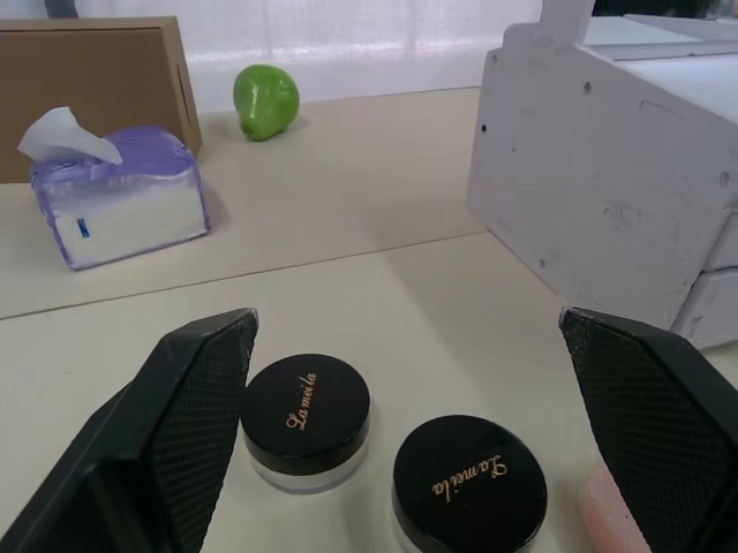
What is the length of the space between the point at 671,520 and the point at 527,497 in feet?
0.298

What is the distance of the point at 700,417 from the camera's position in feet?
0.198

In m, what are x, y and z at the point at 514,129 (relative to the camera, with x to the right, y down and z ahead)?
(0.092, -0.091, 0.280)

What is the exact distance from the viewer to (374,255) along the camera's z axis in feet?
1.062

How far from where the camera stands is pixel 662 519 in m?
0.068

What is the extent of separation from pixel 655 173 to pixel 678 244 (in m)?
0.032

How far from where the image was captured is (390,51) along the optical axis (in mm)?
673

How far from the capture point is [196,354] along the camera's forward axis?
7.0 centimetres

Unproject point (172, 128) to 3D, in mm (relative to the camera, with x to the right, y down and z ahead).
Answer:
(-178, -135, 412)

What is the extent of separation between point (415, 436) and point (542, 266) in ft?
0.529

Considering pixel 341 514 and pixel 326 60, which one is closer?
pixel 341 514

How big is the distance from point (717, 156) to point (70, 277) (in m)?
0.359

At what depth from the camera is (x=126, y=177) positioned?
0.973 feet

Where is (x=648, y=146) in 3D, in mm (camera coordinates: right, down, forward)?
(122, -56, 193)

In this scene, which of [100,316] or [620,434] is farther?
[100,316]

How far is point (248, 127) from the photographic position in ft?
1.585

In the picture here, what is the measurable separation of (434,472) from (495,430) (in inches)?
1.14

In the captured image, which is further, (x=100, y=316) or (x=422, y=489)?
(x=100, y=316)

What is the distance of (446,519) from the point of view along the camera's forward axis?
146mm

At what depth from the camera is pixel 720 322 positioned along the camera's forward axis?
0.716ft

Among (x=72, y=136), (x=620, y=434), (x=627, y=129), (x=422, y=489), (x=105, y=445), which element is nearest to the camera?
(x=105, y=445)

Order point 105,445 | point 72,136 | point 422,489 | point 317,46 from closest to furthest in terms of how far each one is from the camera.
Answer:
point 105,445 < point 422,489 < point 72,136 < point 317,46
